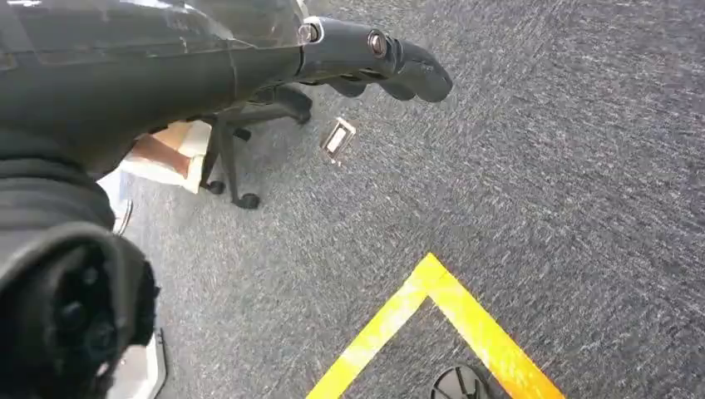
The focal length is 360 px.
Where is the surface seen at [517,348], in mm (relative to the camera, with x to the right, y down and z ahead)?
(227, 211, 506)

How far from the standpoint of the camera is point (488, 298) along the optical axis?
1.815 feet

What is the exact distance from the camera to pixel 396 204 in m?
0.729

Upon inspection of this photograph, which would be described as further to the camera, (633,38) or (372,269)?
(372,269)

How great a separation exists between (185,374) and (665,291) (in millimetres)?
1195

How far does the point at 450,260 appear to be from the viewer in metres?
0.616

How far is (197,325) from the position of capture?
3.699 ft

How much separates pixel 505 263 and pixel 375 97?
19.72 inches

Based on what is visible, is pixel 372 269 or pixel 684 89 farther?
pixel 372 269

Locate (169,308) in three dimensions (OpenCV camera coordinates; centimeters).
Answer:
(-69.2, 39.3, 129.2)

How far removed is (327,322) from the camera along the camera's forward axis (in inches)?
30.13

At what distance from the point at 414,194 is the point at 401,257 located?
125 millimetres

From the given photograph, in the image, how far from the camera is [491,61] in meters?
0.677

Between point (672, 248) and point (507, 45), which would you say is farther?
point (507, 45)

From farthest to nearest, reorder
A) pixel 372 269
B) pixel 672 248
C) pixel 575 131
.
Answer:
pixel 372 269
pixel 575 131
pixel 672 248

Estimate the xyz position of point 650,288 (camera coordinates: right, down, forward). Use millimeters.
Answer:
(354, 106, 427)

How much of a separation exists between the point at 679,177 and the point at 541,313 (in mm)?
244

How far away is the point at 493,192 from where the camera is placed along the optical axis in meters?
0.599

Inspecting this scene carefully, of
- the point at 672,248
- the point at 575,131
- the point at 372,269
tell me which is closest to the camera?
the point at 672,248

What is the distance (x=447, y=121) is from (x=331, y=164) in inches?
12.64

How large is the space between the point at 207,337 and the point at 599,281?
1028 millimetres

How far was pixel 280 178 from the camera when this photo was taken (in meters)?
1.033

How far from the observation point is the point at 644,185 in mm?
461
